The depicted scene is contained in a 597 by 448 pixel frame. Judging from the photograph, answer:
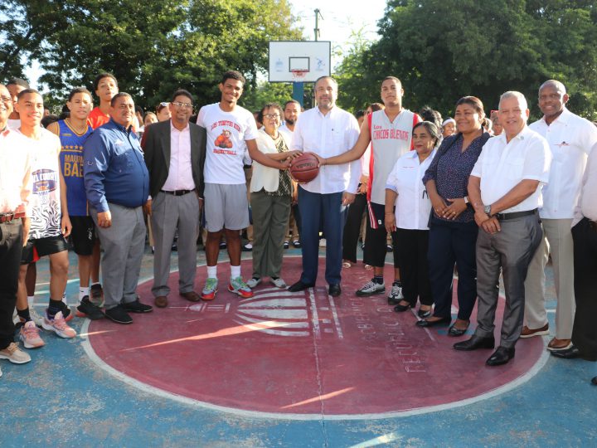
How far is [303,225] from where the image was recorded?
5.86 meters

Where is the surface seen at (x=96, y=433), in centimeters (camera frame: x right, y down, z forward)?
(-115, 120, 302)

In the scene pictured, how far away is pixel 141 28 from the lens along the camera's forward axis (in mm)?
24811

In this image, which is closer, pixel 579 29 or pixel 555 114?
pixel 555 114

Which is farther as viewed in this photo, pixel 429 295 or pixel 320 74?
pixel 320 74

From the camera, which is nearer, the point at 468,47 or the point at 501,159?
the point at 501,159

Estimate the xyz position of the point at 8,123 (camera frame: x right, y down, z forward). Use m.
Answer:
(-2.80, -0.97, 5.10)

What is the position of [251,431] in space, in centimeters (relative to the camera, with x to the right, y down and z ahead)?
(-27, 119, 305)

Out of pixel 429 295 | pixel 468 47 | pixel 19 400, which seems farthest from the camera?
pixel 468 47

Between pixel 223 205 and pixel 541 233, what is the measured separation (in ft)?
10.1

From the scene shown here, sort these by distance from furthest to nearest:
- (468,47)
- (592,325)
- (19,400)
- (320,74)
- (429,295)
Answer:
1. (468,47)
2. (320,74)
3. (429,295)
4. (592,325)
5. (19,400)

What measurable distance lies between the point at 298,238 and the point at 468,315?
13.5ft

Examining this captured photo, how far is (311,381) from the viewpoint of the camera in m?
3.74

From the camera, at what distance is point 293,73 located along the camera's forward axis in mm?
15351

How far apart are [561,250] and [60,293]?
13.9 ft

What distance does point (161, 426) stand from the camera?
310cm

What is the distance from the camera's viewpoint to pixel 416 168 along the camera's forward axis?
503cm

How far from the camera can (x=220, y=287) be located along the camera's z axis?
6.09m

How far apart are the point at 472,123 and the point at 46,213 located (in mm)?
3599

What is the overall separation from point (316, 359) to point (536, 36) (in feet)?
73.5

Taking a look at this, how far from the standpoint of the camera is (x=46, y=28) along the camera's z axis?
23.8 meters

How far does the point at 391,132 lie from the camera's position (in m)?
5.52

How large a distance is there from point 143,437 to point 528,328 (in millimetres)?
3365
